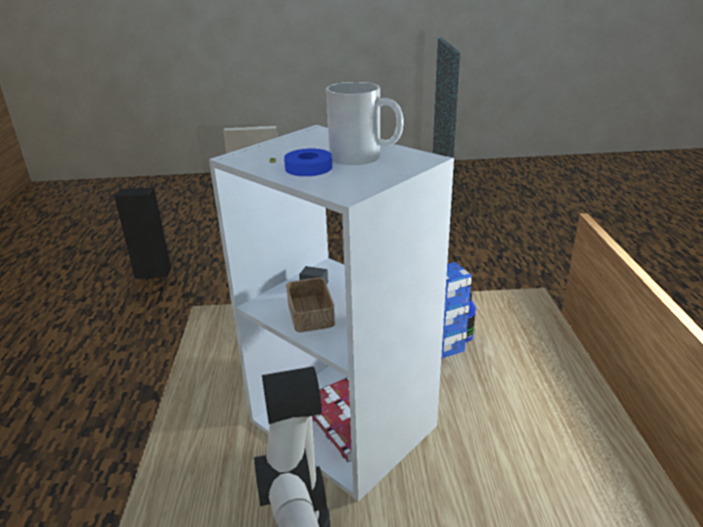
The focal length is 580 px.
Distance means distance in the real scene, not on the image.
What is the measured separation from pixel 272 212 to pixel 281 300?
0.531ft

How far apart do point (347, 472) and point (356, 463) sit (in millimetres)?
99

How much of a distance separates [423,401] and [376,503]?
0.20 m

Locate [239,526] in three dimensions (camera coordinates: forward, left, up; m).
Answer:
(0.983, 0.192, -0.448)

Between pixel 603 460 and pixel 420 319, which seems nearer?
pixel 420 319

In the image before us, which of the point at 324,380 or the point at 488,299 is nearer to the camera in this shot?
the point at 324,380

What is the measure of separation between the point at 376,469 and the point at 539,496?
0.29m

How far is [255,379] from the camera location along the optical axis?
3.783 feet

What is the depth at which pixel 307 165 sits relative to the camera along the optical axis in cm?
83.6

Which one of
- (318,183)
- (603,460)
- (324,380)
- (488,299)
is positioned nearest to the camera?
(318,183)

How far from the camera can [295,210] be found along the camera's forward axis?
108.7cm

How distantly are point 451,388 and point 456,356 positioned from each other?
4.52 inches

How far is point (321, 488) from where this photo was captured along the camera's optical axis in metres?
0.90

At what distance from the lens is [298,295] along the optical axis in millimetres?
1064

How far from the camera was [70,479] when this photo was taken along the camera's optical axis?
207.4 cm

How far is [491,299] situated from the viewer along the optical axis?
61.86 inches

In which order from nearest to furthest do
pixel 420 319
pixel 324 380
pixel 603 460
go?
pixel 420 319 → pixel 603 460 → pixel 324 380

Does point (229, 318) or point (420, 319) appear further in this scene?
point (229, 318)

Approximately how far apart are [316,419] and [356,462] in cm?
20.5

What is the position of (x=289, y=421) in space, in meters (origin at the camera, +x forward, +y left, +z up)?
(0.780, 0.083, -0.214)

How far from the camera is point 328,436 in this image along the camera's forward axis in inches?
44.49

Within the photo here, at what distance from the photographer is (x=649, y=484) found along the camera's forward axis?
1.03 meters

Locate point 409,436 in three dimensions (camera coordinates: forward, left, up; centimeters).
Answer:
(109.1, -10.9, -32.7)
